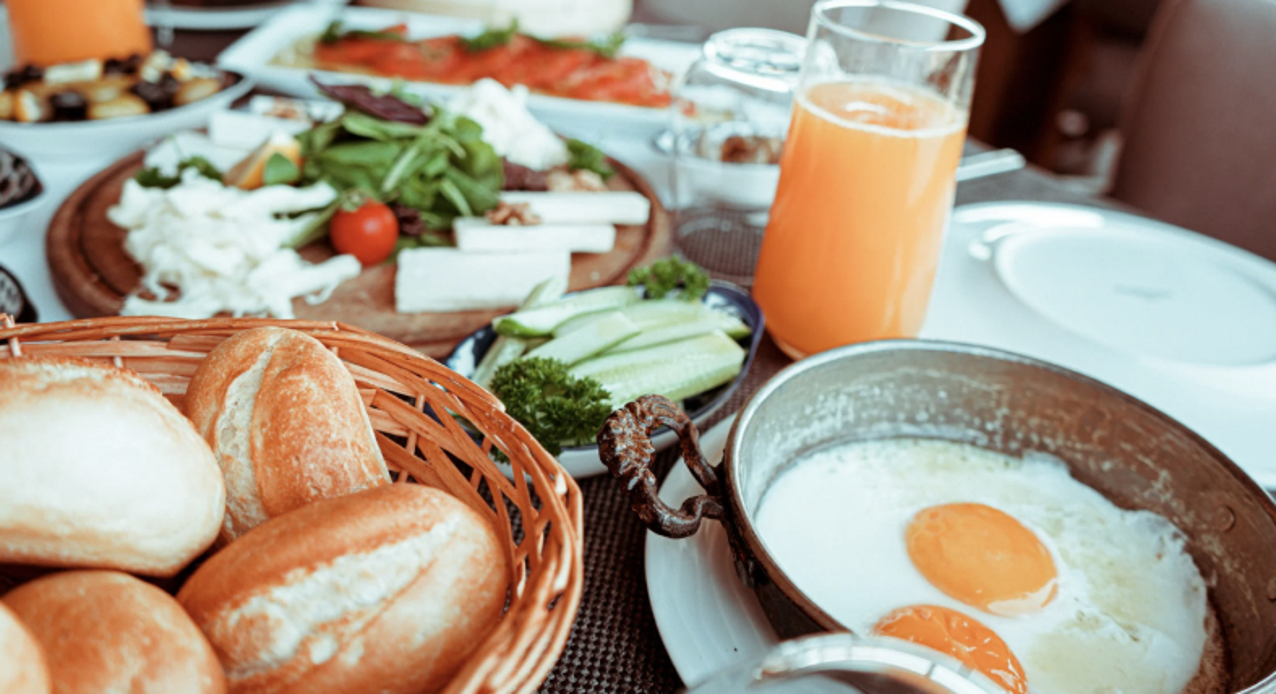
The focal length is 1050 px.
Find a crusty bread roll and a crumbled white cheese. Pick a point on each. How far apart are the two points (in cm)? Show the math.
Crusty bread roll: at (281, 425), depth ≈ 34.7 cm
Crumbled white cheese: at (224, 247), depth ≈ 54.4 cm
Difference across the image ≈ 12.4 cm
Depth difference = 54.4 − 34.7 = 19.7 cm
Total distance = √(difference across the image² + depth difference²) = √(12.4² + 19.7²) = 23.3 cm
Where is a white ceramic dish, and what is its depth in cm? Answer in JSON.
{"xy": [701, 587], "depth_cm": 35.6}
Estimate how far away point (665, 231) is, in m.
0.627
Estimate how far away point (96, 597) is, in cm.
29.3
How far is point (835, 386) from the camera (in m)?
0.410
